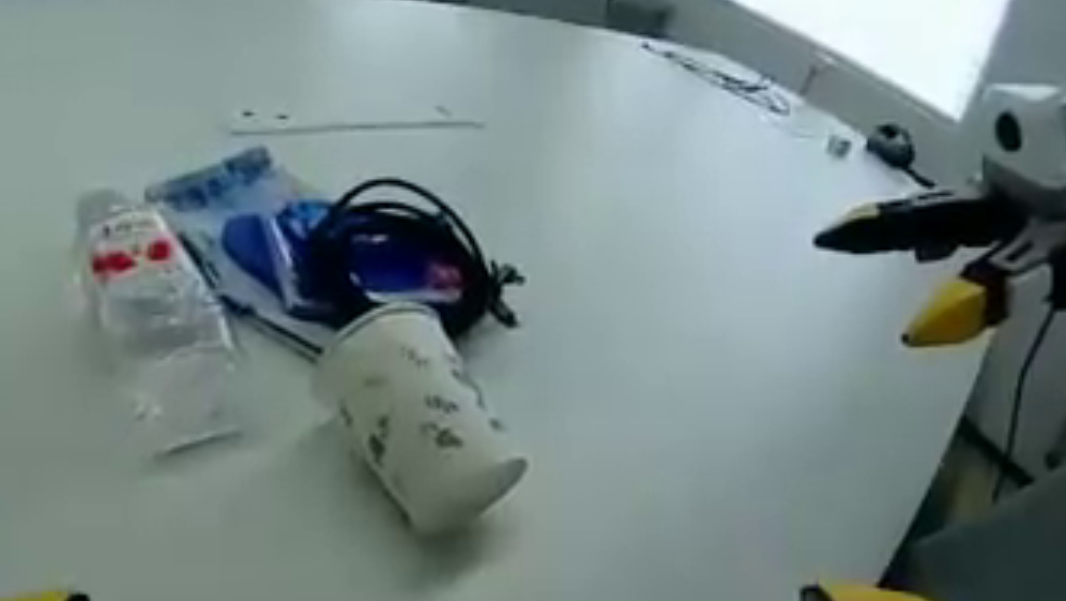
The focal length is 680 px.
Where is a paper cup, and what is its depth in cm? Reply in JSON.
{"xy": [422, 416], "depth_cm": 26.6}
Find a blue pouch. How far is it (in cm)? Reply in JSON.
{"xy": [242, 229], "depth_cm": 41.8}
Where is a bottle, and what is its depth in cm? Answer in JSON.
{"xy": [158, 319], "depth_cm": 28.4}
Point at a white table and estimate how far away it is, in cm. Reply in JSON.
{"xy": [749, 470], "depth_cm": 37.3}
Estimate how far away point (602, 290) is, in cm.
50.1
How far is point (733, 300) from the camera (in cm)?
55.0
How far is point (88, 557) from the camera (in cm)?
22.6
